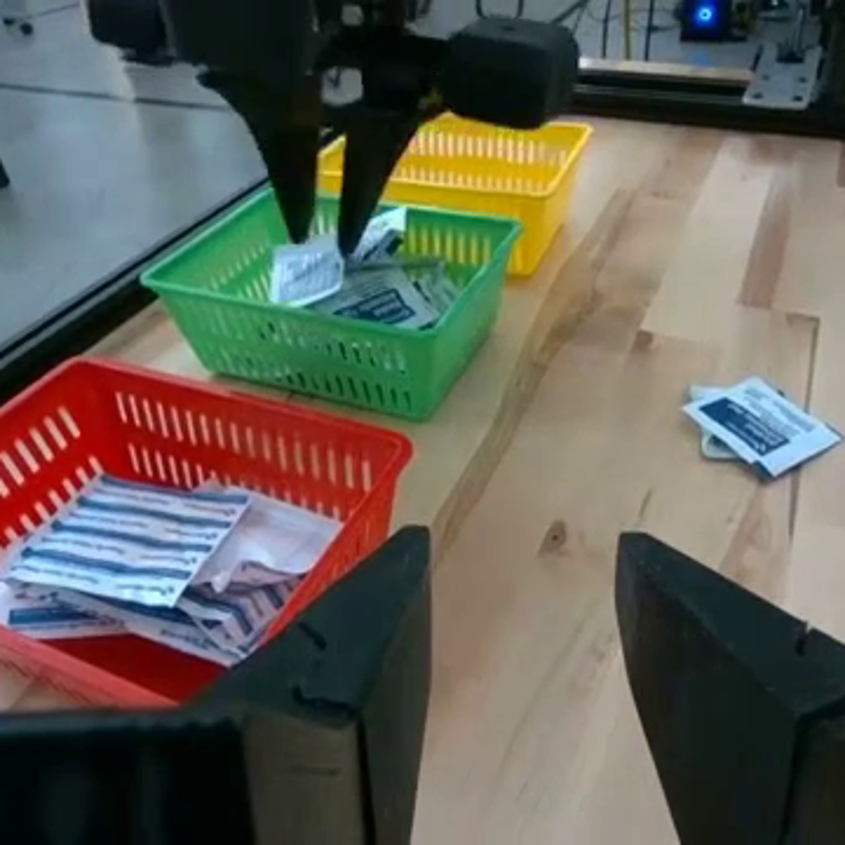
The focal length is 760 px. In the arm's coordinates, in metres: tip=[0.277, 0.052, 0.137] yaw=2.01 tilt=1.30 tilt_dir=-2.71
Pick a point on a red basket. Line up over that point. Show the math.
Red basket: at (83, 447)
Where the gripper would land: below the picture
Offset right in the picture ≈ -0.161 m
Offset up in the picture ≈ 0.163 m
Picture right, in the arm's axes = (cos(yaw), sin(yaw)) = (cos(2.01), sin(2.01)) = (-0.425, 0.905)
Picture up, in the arm's axes = (-sin(yaw), cos(yaw)) = (-0.905, -0.425)
Move = offset right · picture right + offset up · picture up = -0.161 · (-0.425, 0.905) + 0.163 · (-0.905, -0.425) = (-0.079, -0.215) m
Target = tip + move = (0.277, 0.052) + (-0.079, -0.215) = (0.198, -0.163) m
Length of the move = √((-0.079)² + (-0.215)²) = 0.229 m
Lined up to begin with (within 0.02 m)? 0.229 ≥ 0.02, so no
